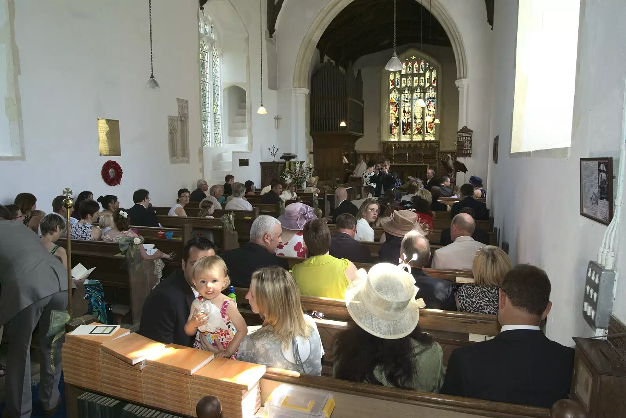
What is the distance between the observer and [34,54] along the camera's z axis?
20.5 ft

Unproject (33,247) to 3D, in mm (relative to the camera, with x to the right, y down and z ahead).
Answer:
(-1609, 224, 2600)

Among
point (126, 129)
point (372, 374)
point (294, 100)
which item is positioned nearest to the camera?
point (372, 374)

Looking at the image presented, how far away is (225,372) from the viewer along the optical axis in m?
1.61

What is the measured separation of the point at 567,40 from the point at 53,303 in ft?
15.2

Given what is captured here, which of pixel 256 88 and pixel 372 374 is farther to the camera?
pixel 256 88

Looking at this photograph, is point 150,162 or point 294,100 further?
point 294,100

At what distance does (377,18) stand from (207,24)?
20.5ft

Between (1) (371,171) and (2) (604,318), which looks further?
(1) (371,171)

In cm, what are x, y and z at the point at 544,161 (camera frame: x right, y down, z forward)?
(165, -34, 322)

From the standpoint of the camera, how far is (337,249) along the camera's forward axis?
3.88 meters

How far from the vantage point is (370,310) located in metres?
1.70

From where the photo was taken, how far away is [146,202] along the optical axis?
6172mm

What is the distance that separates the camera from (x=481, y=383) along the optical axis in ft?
5.35

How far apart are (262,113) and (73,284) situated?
845 cm

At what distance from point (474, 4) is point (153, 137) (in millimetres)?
8399

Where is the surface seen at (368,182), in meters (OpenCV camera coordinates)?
(1.35, -0.64, 10.97)

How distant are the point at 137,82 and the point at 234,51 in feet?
14.4

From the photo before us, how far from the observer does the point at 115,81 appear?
774 cm

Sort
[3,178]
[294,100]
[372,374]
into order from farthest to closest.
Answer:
[294,100]
[3,178]
[372,374]

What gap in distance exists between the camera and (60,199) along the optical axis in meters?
5.00

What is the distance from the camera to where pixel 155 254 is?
4254 mm

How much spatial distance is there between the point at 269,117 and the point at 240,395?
12.2 metres
